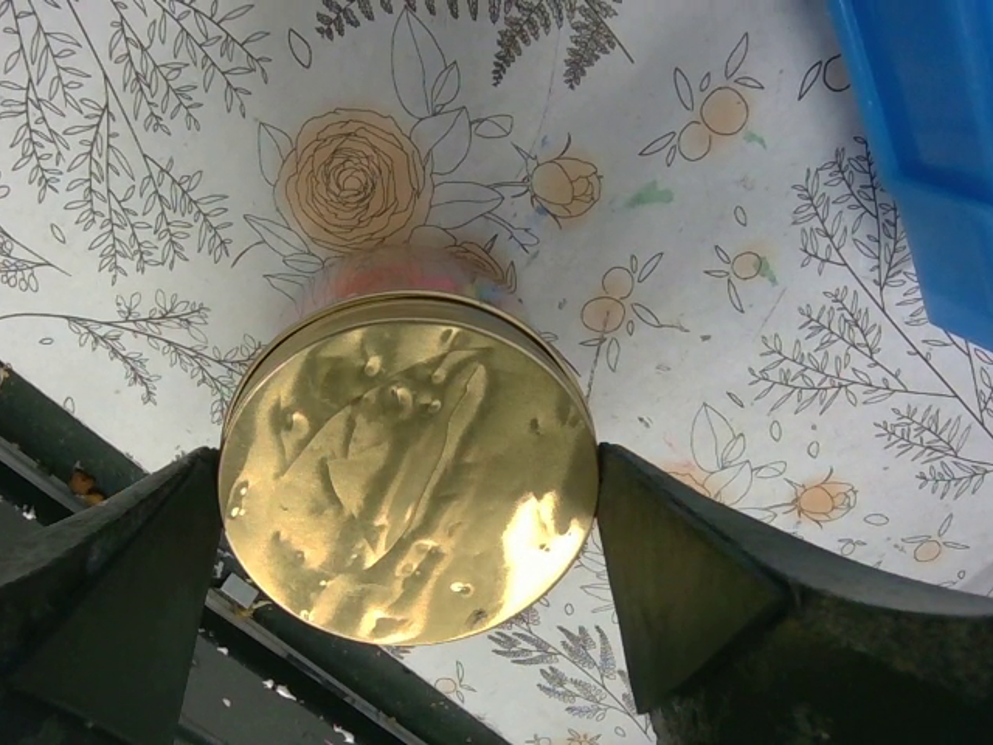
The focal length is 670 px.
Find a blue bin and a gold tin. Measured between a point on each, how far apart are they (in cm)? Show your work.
Blue bin: at (950, 61), depth ≈ 12.5 cm
Gold tin: at (407, 474), depth ≈ 13.6 cm
Offset in the image plane ≈ 13.0 cm
Depth offset = 13.6 - 12.5 = 1.1 cm
Distance = √(offset in the image plane² + depth offset²) = √(13.0² + 1.1²) = 13.0 cm
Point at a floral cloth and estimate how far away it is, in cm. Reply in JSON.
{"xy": [101, 166], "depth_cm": 17.8}
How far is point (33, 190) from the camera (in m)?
0.181
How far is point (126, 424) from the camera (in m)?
0.210
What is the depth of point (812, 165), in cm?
17.9
